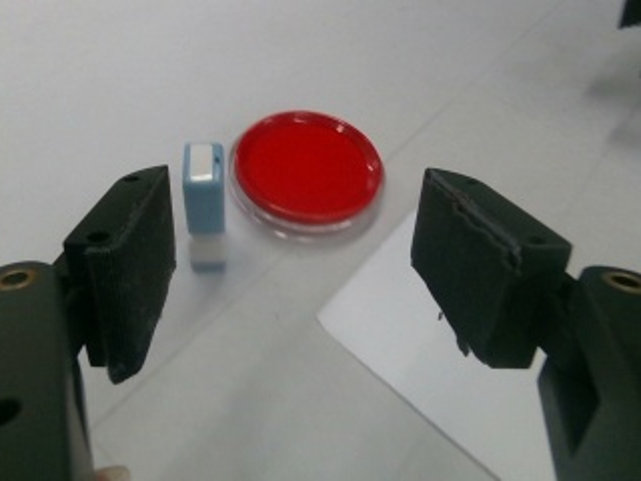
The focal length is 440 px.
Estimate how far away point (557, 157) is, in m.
0.260
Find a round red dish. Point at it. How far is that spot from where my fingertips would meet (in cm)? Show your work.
Where the fingertips would meet: at (285, 221), depth ≈ 10.8 cm
Round red dish: at (309, 173), depth ≈ 22.0 cm
Forward = object depth - fingertip depth = 22.0 - 10.8 = 11.2 cm
Right of the fingertips ≈ 1.7 cm
Down from the fingertips ≈ -2.9 cm
Distance = √(forward² + right² + down²) = √(11.2² + 1.7² + (-2.9)²) = 11.7 cm
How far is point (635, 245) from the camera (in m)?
0.226
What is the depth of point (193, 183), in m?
0.160
